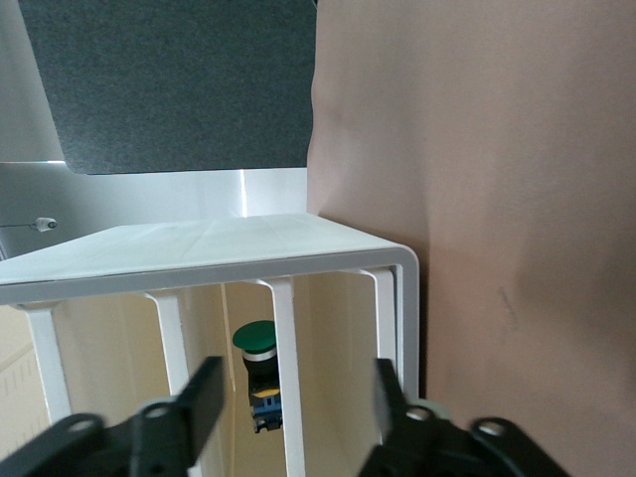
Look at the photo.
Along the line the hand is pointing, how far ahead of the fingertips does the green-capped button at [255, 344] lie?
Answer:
The green-capped button at [255, 344] is 113 mm ahead.
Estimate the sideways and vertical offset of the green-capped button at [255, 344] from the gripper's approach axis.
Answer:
Shift 37 mm to the left and 21 mm down.
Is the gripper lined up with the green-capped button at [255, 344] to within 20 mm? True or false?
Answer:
False.
